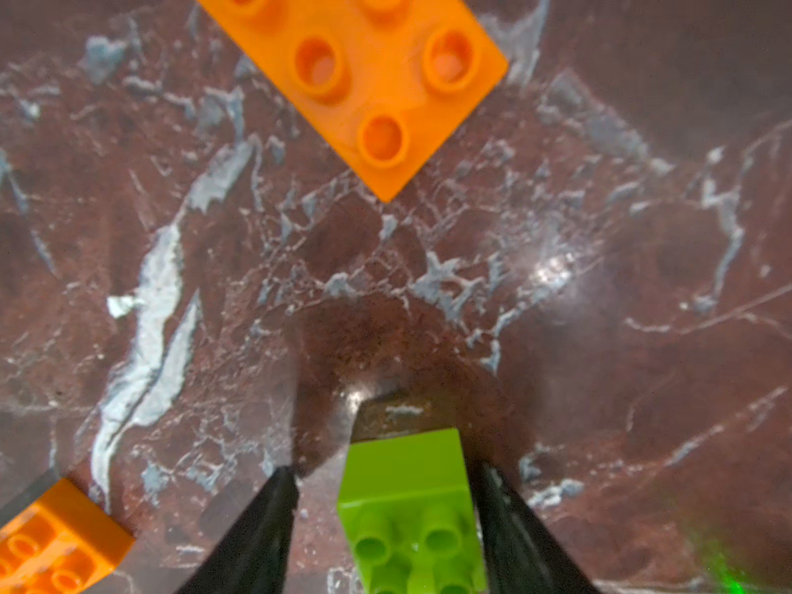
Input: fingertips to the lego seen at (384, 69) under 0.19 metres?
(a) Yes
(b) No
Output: (a) Yes
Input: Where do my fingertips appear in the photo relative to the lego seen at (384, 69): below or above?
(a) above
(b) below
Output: (b) below
